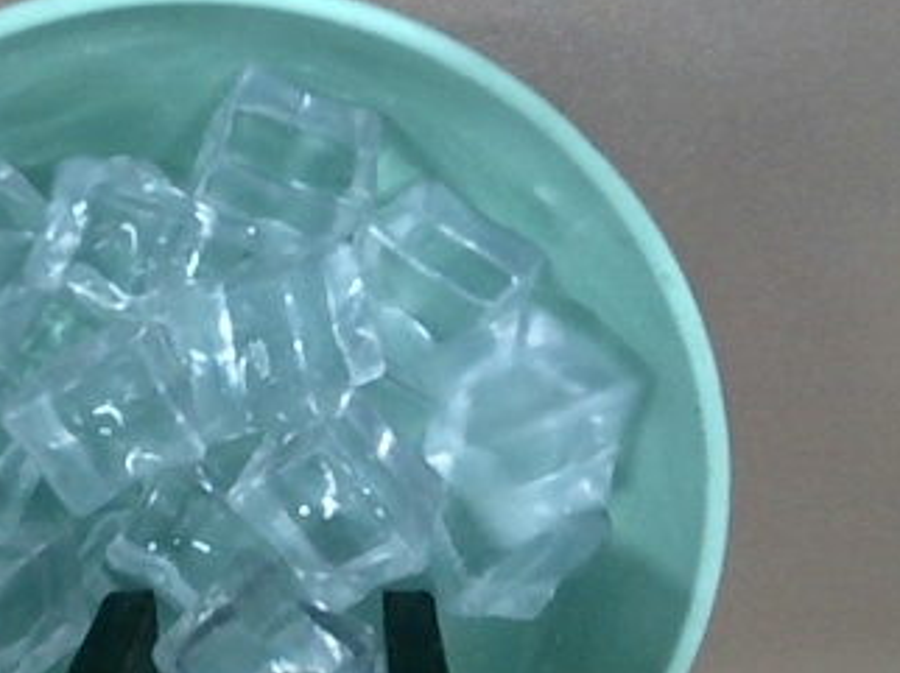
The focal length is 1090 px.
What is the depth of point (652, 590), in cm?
14.3
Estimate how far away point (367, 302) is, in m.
0.157
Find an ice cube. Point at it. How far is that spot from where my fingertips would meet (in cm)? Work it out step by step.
Where the fingertips would meet: at (267, 652), depth ≈ 16.4 cm
Ice cube: at (286, 163), depth ≈ 15.6 cm
Ahead = object depth - fingertip depth = 15.6 - 16.4 = -0.8 cm
Right of the fingertips ≈ 0.3 cm
Down from the fingertips ≈ -7.3 cm
Straight-line distance = √(ahead² + right² + down²) = √((-0.8)² + 0.3² + (-7.3)²) = 7.3 cm
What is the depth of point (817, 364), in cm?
18.9
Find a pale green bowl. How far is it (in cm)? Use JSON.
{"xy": [104, 71], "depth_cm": 14.4}
